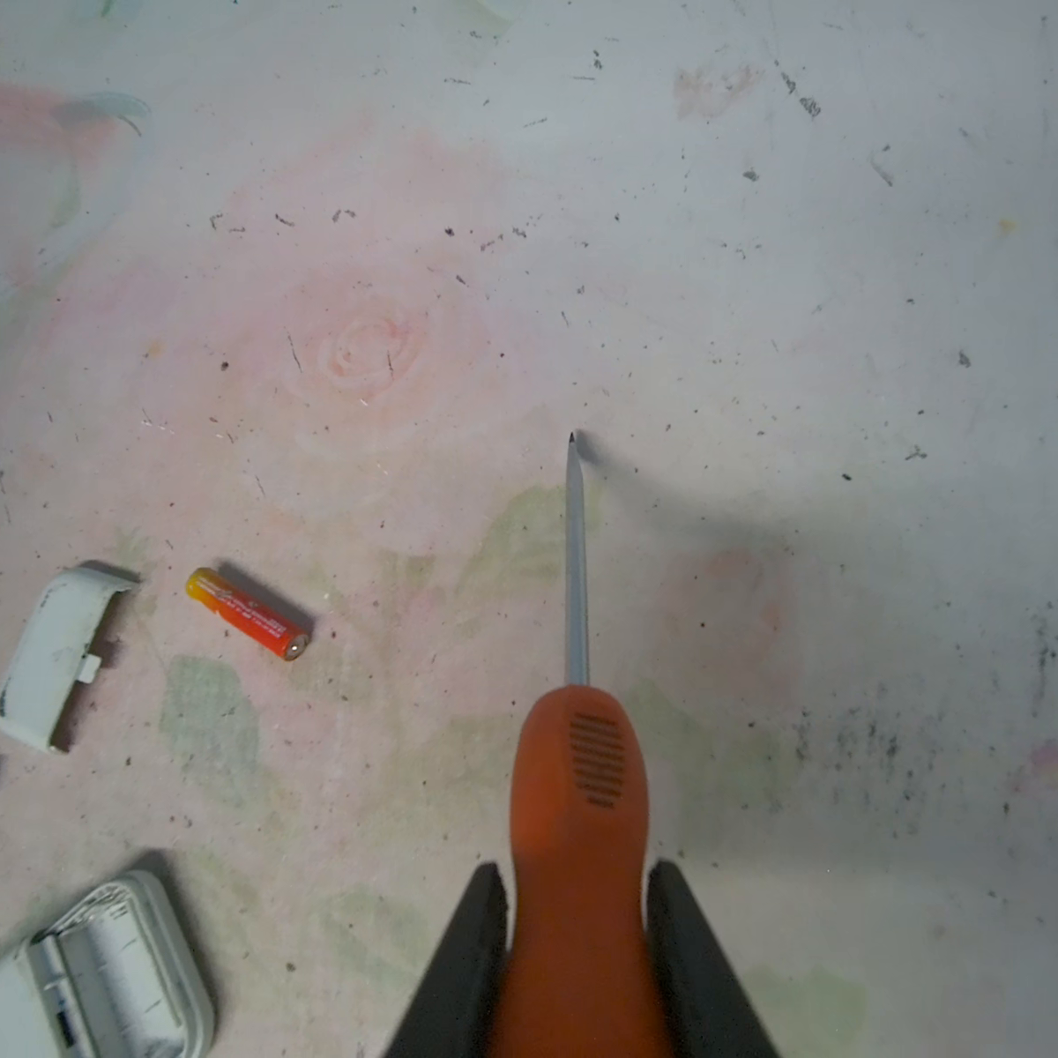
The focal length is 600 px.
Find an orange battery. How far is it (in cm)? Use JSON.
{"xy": [246, 611], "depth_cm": 18.7}
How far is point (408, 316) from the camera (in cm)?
21.5
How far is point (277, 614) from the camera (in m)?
0.188
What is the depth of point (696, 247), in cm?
20.3
